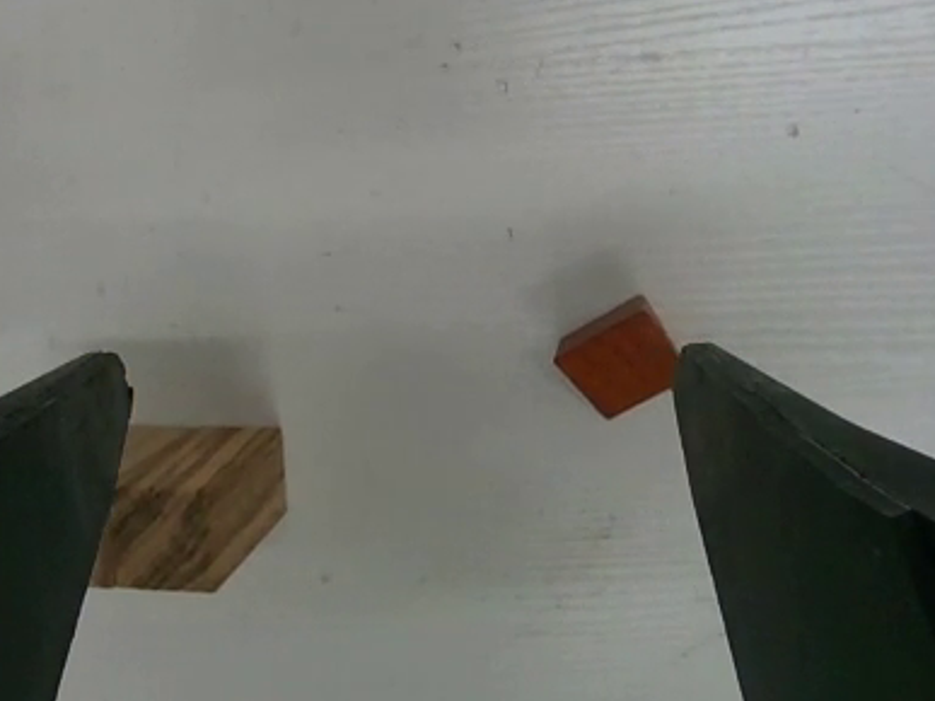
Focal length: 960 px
Swinging the camera right or left: which one points it more away from the tan wooden cube at pixel <189, 506>? Format: JSON
Answer:
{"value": "right"}
If a gradient fades the image to black at its top edge, which of the small red-orange block at pixel <617, 356> or the tan wooden cube at pixel <189, 506> would be dimmed more? Format: JSON
Answer:
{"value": "the small red-orange block"}
Would a rightward swipe starting at the small red-orange block at pixel <617, 356>, as seen by the camera, head toward the tan wooden cube at pixel <189, 506>? Format: JSON
Answer:
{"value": "no"}
Suppose the image is mirrored top-to-bottom; is the small red-orange block at pixel <617, 356> then positioned lower in it than the tan wooden cube at pixel <189, 506>? Format: JSON
Answer:
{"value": "yes"}
